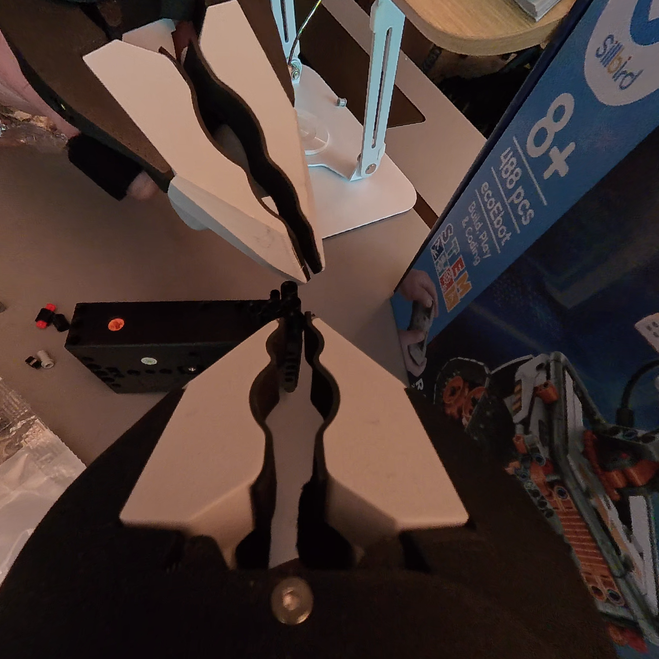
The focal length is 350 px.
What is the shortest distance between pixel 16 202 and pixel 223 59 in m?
0.198

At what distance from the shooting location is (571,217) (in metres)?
0.141

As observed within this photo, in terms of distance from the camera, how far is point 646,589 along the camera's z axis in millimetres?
109

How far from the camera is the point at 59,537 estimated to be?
0.175 feet

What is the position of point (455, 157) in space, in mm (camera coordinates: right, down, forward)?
(134, -187, 424)

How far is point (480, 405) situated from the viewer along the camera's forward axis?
182 millimetres

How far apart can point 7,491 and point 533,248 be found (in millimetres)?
256

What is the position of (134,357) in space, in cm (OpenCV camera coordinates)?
(-9.1, 1.4, 15.5)

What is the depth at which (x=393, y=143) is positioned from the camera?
401 mm

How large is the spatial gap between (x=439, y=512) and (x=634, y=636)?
10.4 centimetres

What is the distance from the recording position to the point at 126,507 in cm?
5.9

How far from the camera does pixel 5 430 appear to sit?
0.518 ft

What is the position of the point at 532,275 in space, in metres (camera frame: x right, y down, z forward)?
(0.081, -0.021, 0.156)

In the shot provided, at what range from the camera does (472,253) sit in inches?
7.67

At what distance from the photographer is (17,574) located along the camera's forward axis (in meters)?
0.048

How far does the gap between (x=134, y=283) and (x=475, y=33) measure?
8.65 inches
